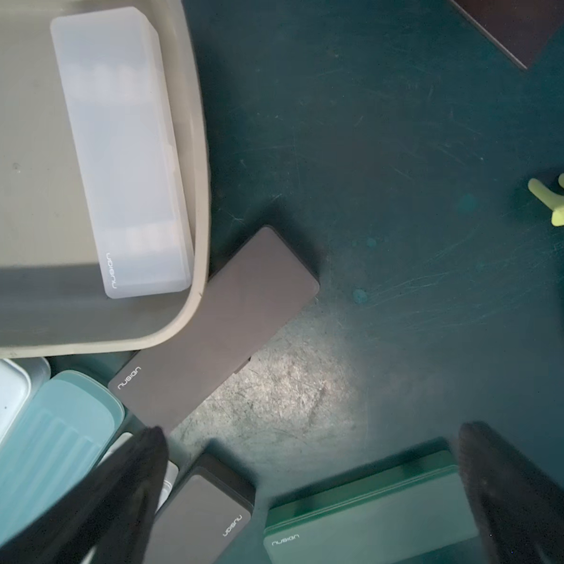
**For the fingers to point straight at the green case located at [399, 513], how much horizontal and vertical travel is needed?
(1) right: 8.8 centimeters and down: 23.7 centimeters
(2) left: 8.8 centimeters and down: 23.7 centimeters
(3) left: 8.8 centimeters and up: 23.7 centimeters
(4) right: 8.8 centimeters and up: 23.7 centimeters**
(1) right: 8.8 centimeters and down: 23.7 centimeters

**How far forward of the tool tip is the green case located at [399, 513], along the tool axis?
(1) 24.6 centimeters
(2) 5.2 centimeters
(3) 11.3 centimeters
(4) 53.8 centimeters**
(3) 11.3 centimeters

